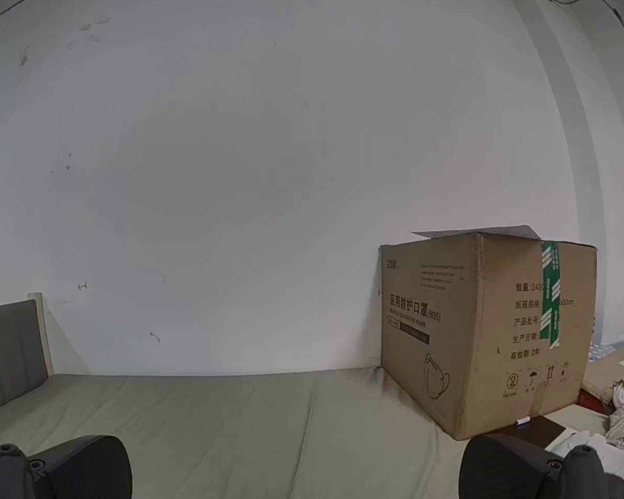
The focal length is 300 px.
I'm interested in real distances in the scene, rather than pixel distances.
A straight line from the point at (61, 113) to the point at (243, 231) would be 114.4 cm long.
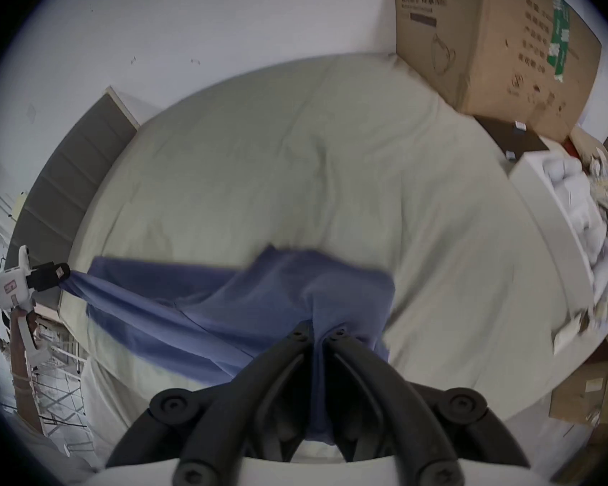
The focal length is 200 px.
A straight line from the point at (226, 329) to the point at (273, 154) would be 30.2 cm long.
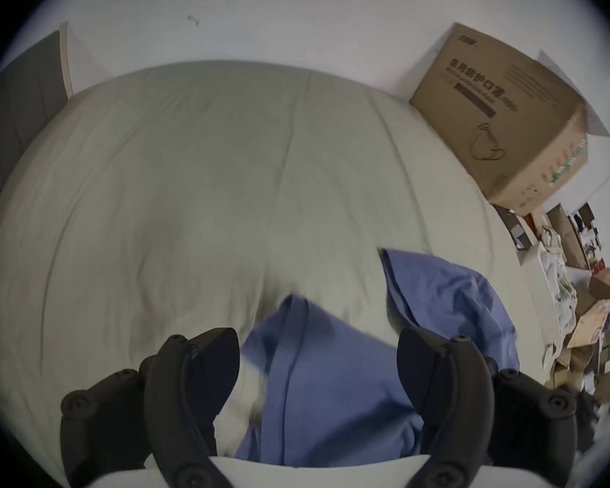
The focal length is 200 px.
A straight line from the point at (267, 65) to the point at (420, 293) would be 74.1 cm long.
